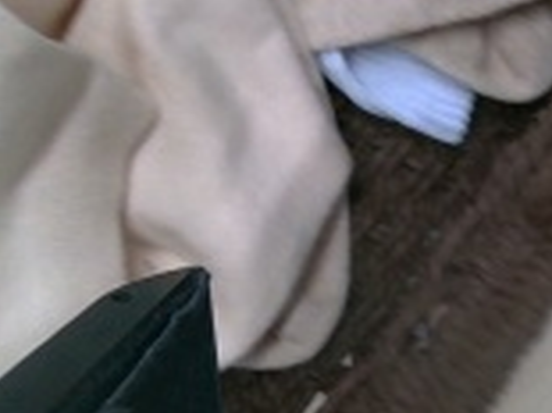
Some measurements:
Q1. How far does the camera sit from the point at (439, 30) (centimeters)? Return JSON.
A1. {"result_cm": 22.1}

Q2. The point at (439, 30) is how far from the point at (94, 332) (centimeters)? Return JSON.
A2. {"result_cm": 16.6}

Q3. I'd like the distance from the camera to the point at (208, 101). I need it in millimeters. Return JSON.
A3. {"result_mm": 206}

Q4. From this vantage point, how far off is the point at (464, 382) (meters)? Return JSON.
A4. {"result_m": 0.126}

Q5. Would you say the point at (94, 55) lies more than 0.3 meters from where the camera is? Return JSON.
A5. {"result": false}

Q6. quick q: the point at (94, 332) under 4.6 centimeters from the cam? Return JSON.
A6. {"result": false}

